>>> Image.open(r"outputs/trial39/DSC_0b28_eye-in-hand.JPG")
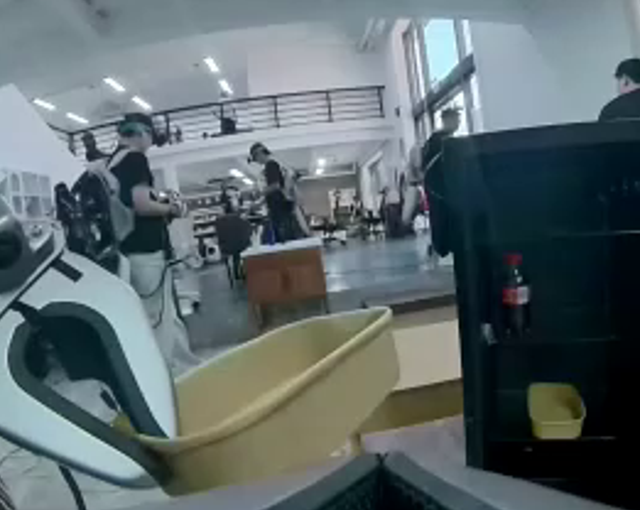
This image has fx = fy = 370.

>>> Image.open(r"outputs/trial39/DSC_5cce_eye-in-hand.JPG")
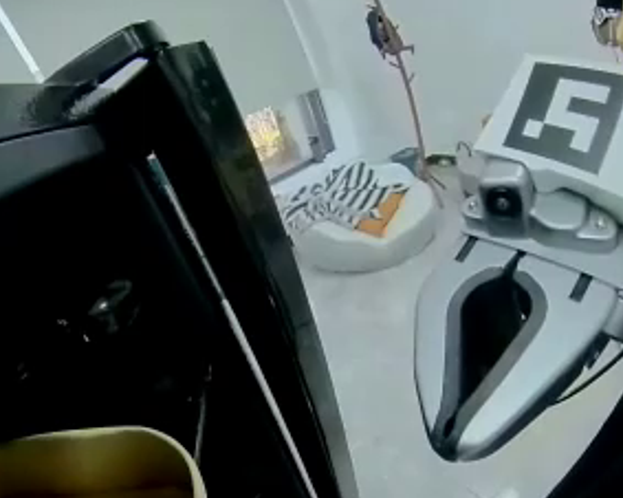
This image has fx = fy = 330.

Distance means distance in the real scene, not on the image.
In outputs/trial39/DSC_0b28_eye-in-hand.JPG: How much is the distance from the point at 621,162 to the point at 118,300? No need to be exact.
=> 64 cm
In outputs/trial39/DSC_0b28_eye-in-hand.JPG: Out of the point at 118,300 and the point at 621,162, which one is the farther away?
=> The point at 621,162
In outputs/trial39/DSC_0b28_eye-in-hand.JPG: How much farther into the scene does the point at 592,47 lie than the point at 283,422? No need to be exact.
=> 196 cm
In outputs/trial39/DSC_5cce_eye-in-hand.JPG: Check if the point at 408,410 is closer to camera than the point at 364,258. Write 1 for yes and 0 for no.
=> 1
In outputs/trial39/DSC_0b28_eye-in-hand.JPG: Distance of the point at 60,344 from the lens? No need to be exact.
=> 17 cm
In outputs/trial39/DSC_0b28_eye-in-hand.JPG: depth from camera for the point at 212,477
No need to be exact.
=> 14 cm
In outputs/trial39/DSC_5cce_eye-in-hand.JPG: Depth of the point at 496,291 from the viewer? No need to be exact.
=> 17 cm
